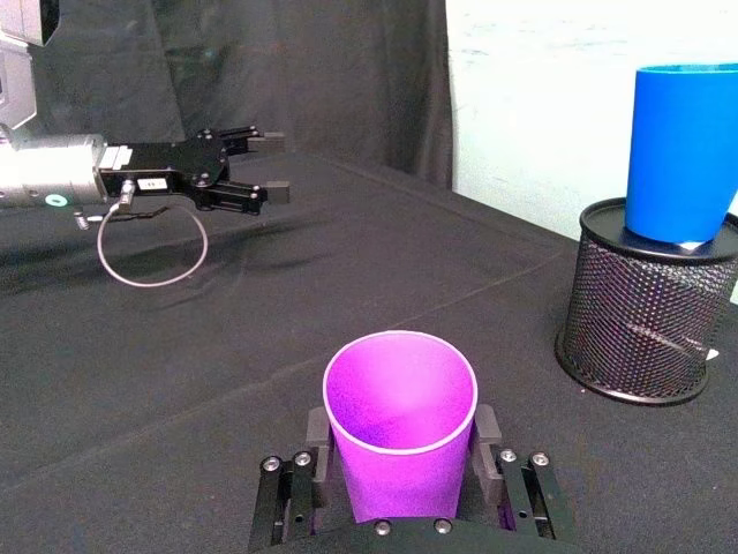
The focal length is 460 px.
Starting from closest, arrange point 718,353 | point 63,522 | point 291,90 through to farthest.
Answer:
point 63,522 → point 718,353 → point 291,90

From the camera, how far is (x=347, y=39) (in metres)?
0.82

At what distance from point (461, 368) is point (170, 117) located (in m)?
0.75

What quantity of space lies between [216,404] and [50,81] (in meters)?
0.63

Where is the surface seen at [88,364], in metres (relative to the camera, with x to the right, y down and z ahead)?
(-0.206, 0.063, 0.331)

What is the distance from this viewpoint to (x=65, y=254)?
50.6 centimetres

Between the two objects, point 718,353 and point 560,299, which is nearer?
point 718,353

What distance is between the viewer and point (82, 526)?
0.22 meters

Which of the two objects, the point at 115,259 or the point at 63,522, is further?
the point at 115,259

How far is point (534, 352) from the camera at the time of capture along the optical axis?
1.024ft

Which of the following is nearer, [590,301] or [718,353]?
[590,301]

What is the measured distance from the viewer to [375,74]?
0.87 meters

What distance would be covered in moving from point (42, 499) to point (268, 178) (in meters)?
0.55

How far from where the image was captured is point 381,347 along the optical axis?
16.8 cm

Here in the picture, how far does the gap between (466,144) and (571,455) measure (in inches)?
32.97

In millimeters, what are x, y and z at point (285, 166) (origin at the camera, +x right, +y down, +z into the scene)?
(-140, -188, 771)

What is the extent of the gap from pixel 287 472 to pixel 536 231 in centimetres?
41.1

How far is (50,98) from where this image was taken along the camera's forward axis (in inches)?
25.80

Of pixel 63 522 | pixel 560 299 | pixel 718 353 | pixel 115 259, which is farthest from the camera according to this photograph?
pixel 115 259

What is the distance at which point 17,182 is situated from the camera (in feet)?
1.12

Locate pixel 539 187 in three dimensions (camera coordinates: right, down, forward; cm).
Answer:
(31.2, -16.5, 82.7)

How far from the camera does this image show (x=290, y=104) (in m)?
0.83

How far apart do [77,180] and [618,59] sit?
0.68 metres
